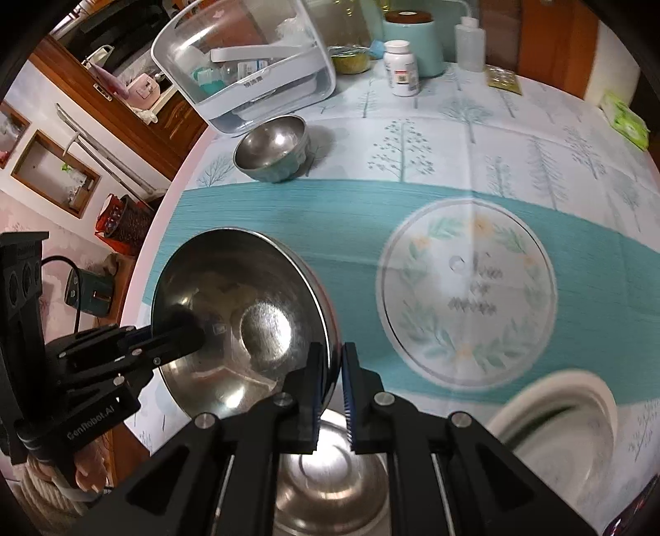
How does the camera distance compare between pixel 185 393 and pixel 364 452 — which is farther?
pixel 185 393

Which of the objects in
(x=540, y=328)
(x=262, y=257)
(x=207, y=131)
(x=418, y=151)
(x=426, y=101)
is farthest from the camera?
(x=207, y=131)

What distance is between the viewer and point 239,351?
0.517 ft

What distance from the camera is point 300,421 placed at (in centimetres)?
7.1

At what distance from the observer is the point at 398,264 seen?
0.827ft

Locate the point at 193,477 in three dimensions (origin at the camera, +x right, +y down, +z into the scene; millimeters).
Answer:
(-34, 47, 41)

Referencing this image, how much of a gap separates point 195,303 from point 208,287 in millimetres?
15

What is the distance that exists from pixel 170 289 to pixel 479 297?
0.262 metres

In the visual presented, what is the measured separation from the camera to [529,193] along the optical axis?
22.6cm

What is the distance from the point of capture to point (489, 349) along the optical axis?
201 mm

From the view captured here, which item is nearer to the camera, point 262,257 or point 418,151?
point 262,257

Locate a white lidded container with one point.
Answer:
(252,62)

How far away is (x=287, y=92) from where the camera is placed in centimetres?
34.2

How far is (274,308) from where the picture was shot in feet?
0.496

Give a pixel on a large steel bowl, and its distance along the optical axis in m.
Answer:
[243, 318], 0.157 m

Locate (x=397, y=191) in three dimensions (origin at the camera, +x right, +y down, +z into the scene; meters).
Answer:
(0.078, -0.109, 0.277)

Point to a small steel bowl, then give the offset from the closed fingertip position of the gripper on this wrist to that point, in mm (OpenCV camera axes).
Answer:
(274, 149), offset (-82, -232, 193)

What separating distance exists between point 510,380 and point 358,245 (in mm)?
215

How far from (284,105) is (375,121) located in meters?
0.178

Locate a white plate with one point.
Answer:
(561, 421)

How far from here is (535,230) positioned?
213mm
